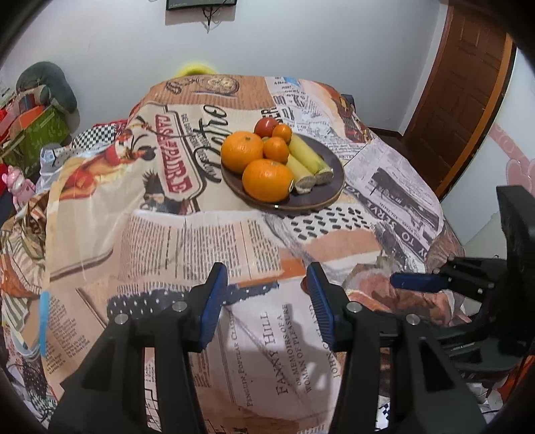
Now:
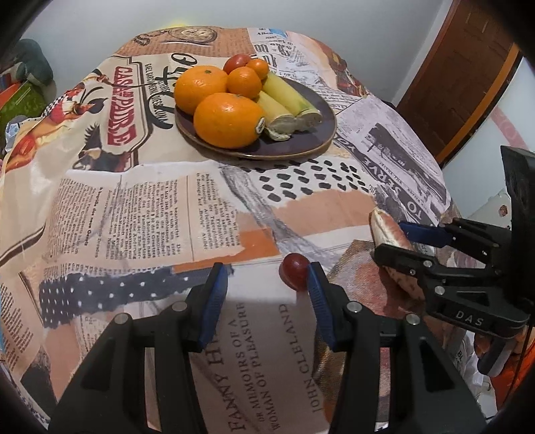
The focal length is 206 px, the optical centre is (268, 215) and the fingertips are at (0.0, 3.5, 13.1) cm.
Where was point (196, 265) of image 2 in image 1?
[253, 282]
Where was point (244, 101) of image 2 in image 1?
[279, 168]
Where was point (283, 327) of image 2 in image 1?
[312, 320]
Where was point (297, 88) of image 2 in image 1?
[313, 147]
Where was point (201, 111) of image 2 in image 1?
[249, 176]
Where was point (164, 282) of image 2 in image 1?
[231, 294]
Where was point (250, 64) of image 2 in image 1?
[278, 130]
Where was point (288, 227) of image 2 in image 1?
[312, 256]
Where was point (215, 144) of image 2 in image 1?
[259, 199]
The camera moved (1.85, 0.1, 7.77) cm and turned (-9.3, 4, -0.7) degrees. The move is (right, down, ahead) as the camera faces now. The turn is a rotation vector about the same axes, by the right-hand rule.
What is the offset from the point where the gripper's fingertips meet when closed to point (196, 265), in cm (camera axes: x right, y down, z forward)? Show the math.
In image 1: (253, 282)
Lens distortion: too large to triangulate
Depth by eye ≈ 12.9 cm
Right of the camera ≈ -4.8 cm
Down from the camera ≈ 3.4 cm
From the fingertips = (right, down, depth) - fingertips = (-4.8, 3.4, 12.9) - (0.0, 3.5, 13.1) = (-4.8, -0.1, -0.2) cm
Between the fingers? maybe
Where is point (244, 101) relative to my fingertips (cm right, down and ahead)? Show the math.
In image 1: (279, 168)
Lens distortion: too large to triangulate
Depth by eye ≈ 15.6 cm
Right of the camera ≈ -2.0 cm
Down from the camera ≈ -9.8 cm
From the fingertips = (right, down, depth) - fingertips = (-2.0, -9.8, 15.6) - (0.0, 3.5, 13.1) = (-2.0, -13.3, 2.5) cm
Between the fingers? no
